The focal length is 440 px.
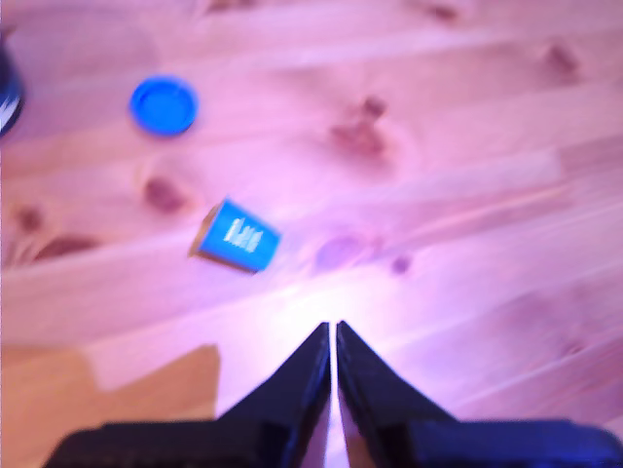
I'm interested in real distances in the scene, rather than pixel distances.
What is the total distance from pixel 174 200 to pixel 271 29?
13.7cm

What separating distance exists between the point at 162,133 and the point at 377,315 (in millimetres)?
167

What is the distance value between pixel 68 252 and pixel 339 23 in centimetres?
23.0

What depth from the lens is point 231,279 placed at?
0.250 metres

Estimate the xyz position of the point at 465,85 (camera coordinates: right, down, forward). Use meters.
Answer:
(0.115, -0.110, 0.328)

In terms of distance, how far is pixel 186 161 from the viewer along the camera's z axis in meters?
0.261

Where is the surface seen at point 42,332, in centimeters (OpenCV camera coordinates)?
(-13.3, 4.9, 22.0)

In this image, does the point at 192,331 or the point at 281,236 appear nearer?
the point at 192,331

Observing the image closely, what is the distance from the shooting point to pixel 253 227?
0.232 meters

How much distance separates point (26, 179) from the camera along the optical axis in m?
0.237

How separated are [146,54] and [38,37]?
0.060 m

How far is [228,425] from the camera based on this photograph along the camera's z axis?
0.192 feet

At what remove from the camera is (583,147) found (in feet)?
1.118

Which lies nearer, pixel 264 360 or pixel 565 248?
pixel 264 360

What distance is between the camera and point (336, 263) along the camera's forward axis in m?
0.268

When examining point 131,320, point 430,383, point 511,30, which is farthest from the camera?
point 511,30

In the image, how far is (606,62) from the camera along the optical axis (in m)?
0.372

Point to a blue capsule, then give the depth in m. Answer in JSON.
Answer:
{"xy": [236, 237], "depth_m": 0.228}
